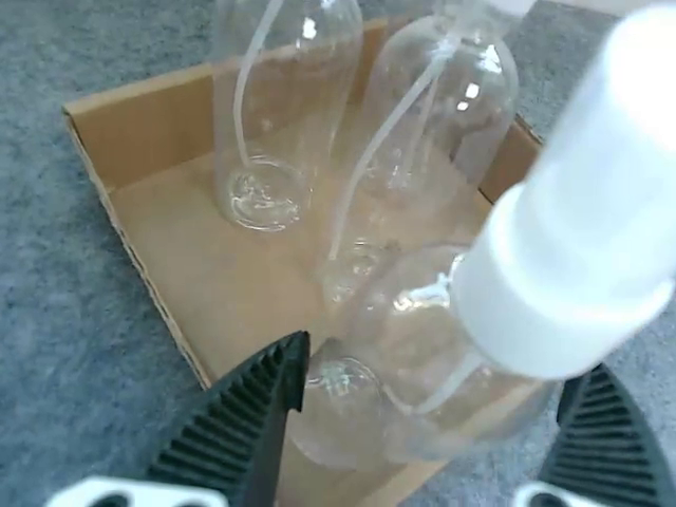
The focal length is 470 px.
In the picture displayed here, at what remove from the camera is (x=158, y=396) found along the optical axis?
15.8cm

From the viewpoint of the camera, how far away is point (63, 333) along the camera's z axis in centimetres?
16.2

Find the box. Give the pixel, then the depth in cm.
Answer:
[148, 128], 17.5 cm

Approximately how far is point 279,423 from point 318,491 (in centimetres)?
6.9

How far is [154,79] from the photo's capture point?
16.8 cm

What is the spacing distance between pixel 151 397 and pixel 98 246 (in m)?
0.062

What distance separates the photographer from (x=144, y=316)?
0.558 feet

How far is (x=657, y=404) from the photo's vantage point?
0.639 ft

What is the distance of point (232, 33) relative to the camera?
0.128m

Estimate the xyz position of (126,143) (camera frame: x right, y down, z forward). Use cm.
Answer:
(-8.2, -4.1, 17.4)

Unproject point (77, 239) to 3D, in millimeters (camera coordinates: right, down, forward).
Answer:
(-102, -6, 179)

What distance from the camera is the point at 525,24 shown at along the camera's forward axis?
1.025 feet

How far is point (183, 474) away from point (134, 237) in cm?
12.7

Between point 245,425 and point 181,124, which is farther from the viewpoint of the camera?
point 181,124

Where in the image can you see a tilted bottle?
[412, 317]

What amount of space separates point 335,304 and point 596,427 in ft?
0.373

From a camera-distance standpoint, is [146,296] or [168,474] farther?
[146,296]

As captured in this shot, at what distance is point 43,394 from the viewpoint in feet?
0.497

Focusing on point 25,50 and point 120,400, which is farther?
point 25,50
